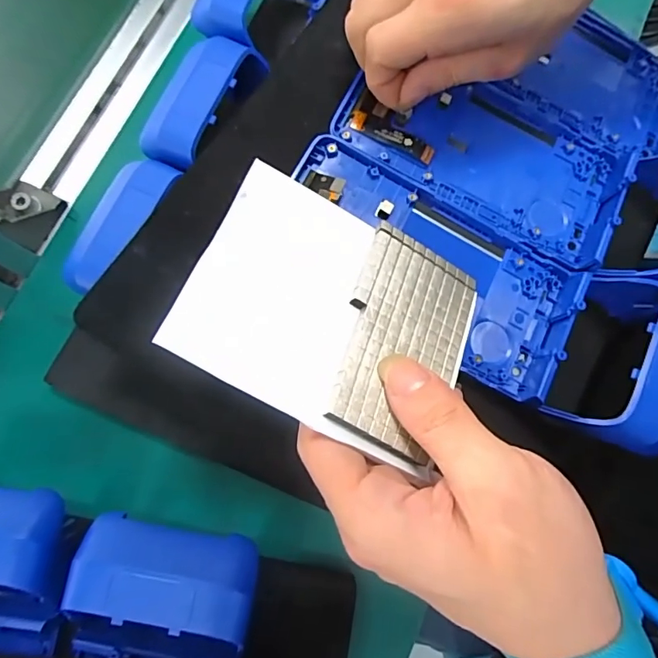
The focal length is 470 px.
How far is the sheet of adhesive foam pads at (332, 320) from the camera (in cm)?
19.3
